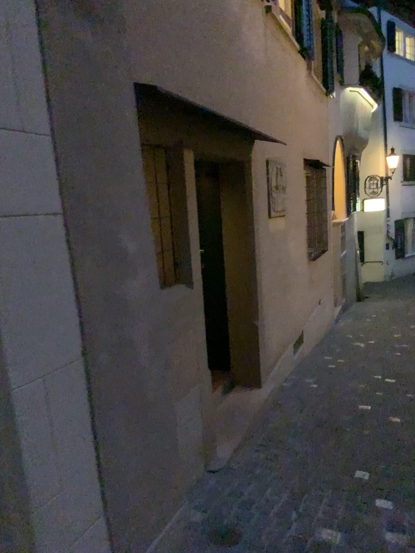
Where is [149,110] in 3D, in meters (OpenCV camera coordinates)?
(-0.30, -0.84, 2.43)

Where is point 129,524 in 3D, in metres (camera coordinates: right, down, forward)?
(-0.24, 0.81, 1.46)

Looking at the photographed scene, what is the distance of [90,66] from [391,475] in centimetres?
294

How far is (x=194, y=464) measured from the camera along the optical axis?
78.2 inches

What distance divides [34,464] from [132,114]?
113 centimetres

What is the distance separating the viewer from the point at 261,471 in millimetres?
3035

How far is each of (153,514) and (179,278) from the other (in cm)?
148

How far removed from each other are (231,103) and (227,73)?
228mm

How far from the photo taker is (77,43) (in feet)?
4.37

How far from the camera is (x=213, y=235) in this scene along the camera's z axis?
171 inches

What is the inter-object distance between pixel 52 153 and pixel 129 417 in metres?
0.84

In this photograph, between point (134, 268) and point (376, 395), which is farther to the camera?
point (376, 395)

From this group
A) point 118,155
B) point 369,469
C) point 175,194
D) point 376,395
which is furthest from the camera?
point 376,395

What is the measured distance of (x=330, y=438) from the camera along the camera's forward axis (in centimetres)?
356

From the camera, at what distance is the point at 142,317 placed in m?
1.57

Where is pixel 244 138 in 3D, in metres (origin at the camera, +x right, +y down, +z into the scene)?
(0.30, -1.06, 3.69)

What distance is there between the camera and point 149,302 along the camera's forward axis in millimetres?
1623

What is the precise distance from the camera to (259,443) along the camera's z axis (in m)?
3.48

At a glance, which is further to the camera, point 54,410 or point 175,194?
point 175,194

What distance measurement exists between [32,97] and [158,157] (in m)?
1.63

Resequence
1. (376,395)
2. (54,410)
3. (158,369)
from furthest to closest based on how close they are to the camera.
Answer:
(376,395) → (158,369) → (54,410)

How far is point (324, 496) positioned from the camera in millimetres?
2719

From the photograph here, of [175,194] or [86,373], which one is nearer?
[86,373]
